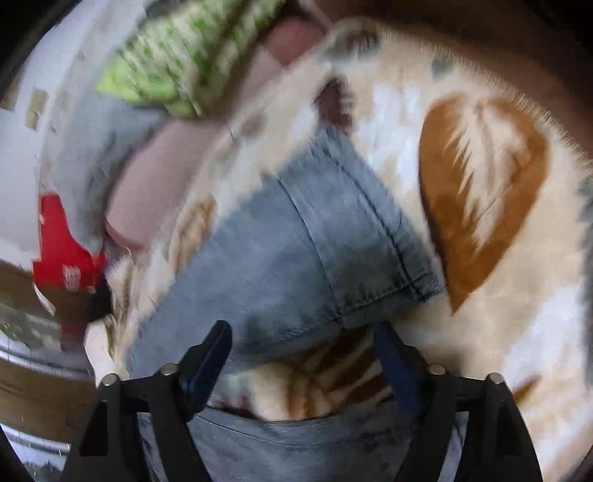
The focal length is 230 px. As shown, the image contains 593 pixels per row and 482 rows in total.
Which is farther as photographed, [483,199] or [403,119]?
[403,119]

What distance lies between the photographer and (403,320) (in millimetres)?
118

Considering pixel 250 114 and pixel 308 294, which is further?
pixel 250 114

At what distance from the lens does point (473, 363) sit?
0.279 feet

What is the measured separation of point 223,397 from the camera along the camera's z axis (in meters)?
0.19

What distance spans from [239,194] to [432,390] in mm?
263

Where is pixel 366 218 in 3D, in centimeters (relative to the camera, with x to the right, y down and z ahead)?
(4.3, -2.8, 14.2)

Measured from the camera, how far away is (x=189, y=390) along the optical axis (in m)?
0.07

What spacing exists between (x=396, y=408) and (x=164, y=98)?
47.4cm

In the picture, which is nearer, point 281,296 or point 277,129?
point 281,296

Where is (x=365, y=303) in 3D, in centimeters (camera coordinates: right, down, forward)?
(3.9, 2.5, 13.0)

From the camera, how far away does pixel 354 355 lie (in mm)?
127

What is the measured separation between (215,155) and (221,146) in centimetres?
2.0

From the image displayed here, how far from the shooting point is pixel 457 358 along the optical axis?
0.301ft

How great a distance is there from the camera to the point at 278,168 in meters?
0.23

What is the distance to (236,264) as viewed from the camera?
0.691 feet

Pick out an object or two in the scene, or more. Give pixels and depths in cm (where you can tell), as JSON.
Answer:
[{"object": "blanket", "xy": [519, 296]}, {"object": "jeans", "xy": [333, 237], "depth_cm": 15.3}]

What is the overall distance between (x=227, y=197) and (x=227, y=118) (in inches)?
8.23
